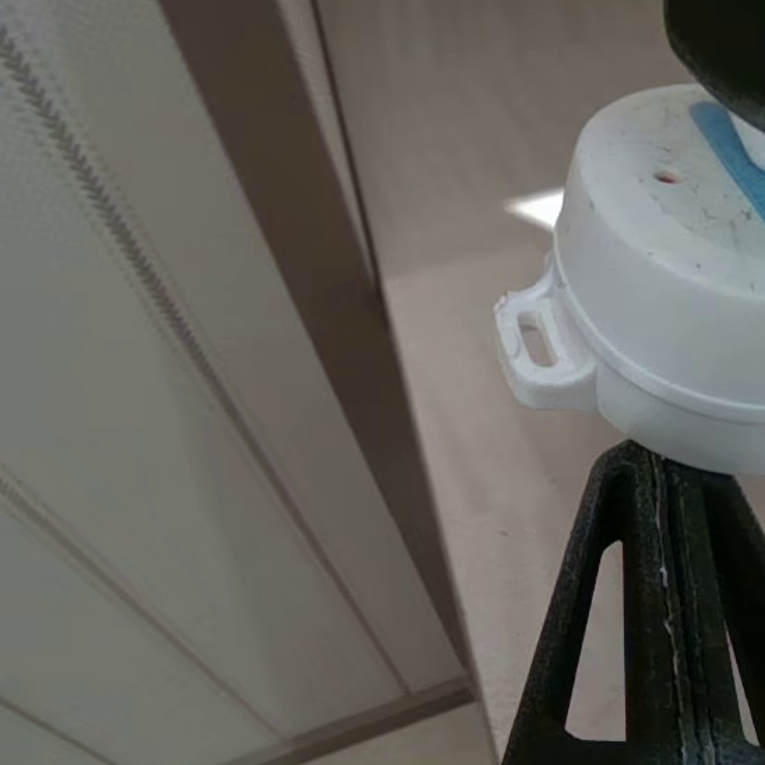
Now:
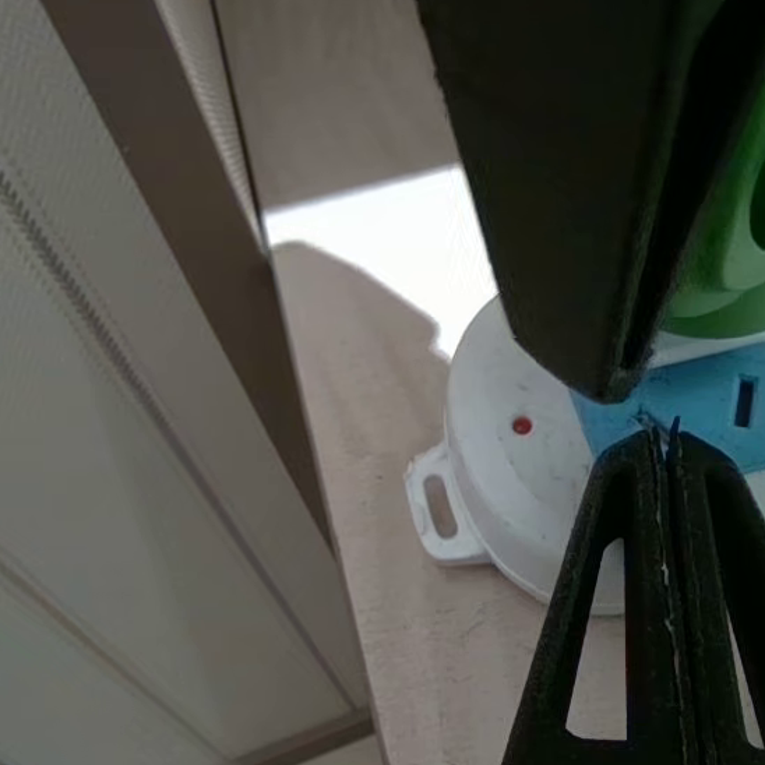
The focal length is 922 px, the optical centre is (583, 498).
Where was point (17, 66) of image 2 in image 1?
[116, 64]
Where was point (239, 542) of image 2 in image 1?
[306, 531]
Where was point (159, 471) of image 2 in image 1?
[233, 461]
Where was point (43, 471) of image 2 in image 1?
[122, 459]
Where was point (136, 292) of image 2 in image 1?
[219, 286]
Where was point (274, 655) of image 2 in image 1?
[334, 641]
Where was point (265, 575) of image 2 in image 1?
[330, 564]
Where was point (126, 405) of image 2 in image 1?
[204, 397]
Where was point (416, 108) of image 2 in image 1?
[526, 121]
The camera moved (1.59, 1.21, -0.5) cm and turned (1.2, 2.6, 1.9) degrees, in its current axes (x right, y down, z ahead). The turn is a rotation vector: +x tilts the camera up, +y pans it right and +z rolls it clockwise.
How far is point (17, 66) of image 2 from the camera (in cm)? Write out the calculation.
In image 1: (116, 64)
Lens distortion: small
Without the rotation = (116, 64) rotated by (-1.2, -2.6, -1.9) degrees = (53, 94)
Disparity in x = 53 − 17 = 36 px
Pixels from centre = 53 − 583 = -530 px
Depth = (focal length × move right − pixels from centre × move ahead) ÷ disparity = (922 × 1.59 − (-530) × (-0.5)) ÷ 36 = (1465.98 − 265) ÷ 36 = 1200.98 ÷ 36 = 33.4 cm
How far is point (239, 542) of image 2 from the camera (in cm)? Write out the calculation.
In image 1: (306, 531)
Lens distortion: small
Without the rotation = (306, 531) rotated by (-1.2, -2.6, -1.9) degrees = (261, 561)
Disparity in x = 261 − 239 = 22 px
Pixels from centre = 261 − 583 = -322 px
Depth = (focal length × move right − pixels from centre × move ahead) ÷ disparity = (922 × 1.59 − (-322) × (-0.5)) ÷ 22 = (1465.98 − 161) ÷ 22 = 1304.98 ÷ 22 = 59.3 cm
